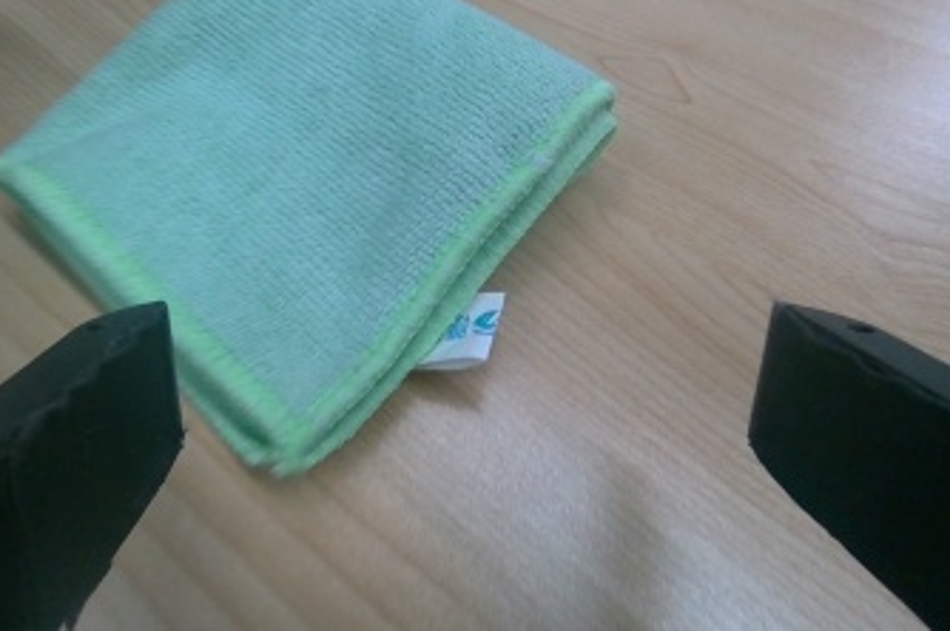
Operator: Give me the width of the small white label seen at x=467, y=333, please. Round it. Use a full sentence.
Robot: Width-wise, the small white label seen at x=467, y=333 comes in at 1 cm.
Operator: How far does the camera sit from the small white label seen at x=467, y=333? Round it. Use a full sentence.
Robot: Looking through the camera, the small white label seen at x=467, y=333 is about 14 cm away.
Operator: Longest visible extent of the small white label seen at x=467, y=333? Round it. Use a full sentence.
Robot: The overall length of the small white label seen at x=467, y=333 works out to 2 cm.
